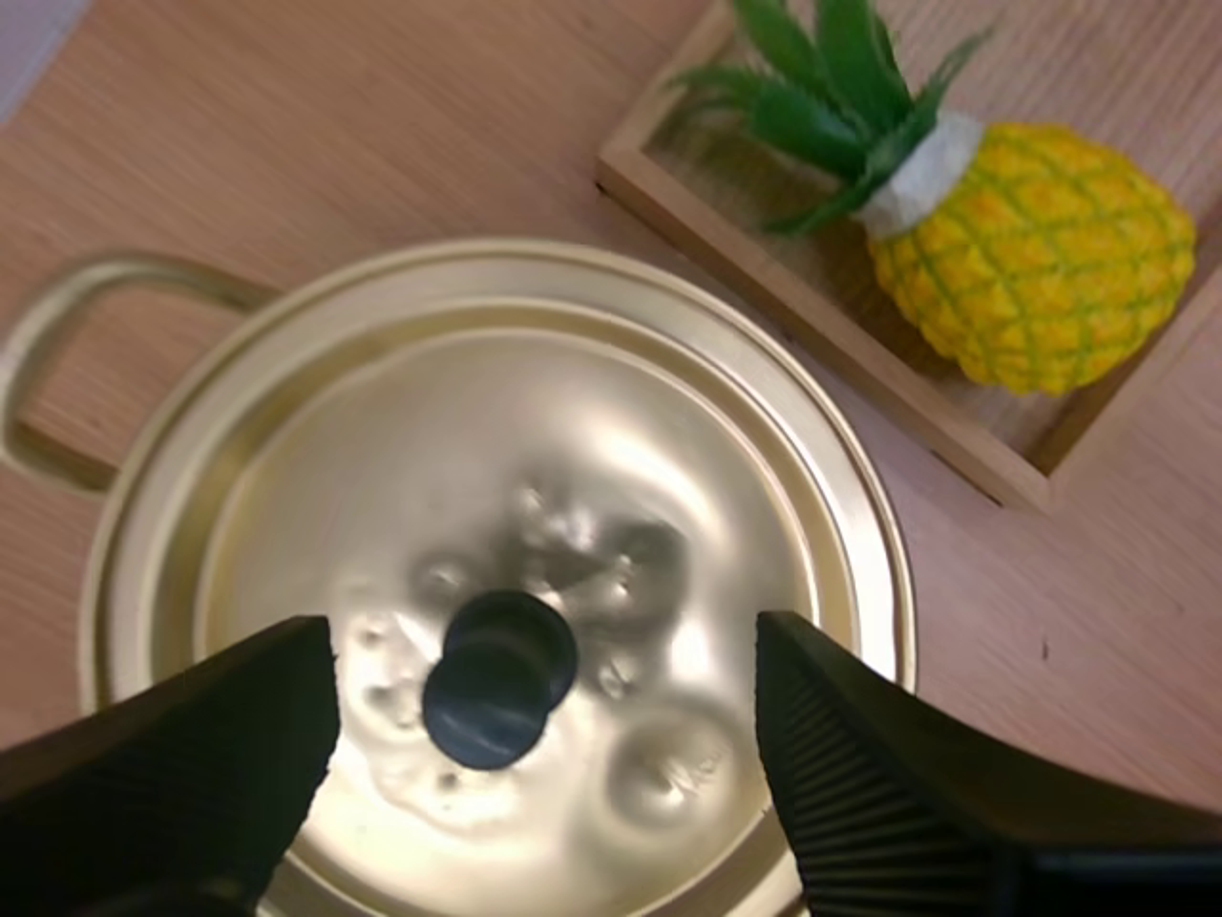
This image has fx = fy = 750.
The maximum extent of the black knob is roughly 0.03 m.
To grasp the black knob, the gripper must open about 0.02 m.
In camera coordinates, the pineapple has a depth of 0.16 m.
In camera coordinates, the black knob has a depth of 0.12 m.
